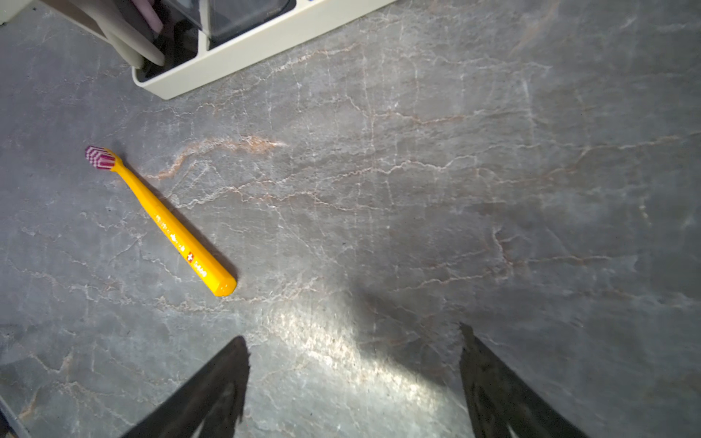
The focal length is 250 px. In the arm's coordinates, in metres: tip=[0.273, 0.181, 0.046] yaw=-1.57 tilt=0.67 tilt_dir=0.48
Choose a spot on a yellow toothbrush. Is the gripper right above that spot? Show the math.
Yellow toothbrush: at (217, 279)
Going straight down, the gripper lands at: (376, 325)
Error right in the image ≈ -0.100 m
Error up in the image ≈ 0.018 m
Image right, in the arm's axes = (cos(yaw), sin(yaw)) = (cos(-1.57), sin(-1.57)) = (0.001, -1.000)
Image up, in the arm's axes = (-sin(yaw), cos(yaw)) = (1.000, 0.001)
Move = error right × image right + error up × image up = -0.100 × (0.001, -1.000) + 0.018 × (1.000, 0.001) = (0.018, 0.100) m
New position = tip + move = (0.273, 0.181) + (0.018, 0.100) = (0.291, 0.281) m
Distance to move = √(0.018² + 0.100²) = 0.102 m
Lined up (within 0.02 m)? 0.102 ≥ 0.02, so no
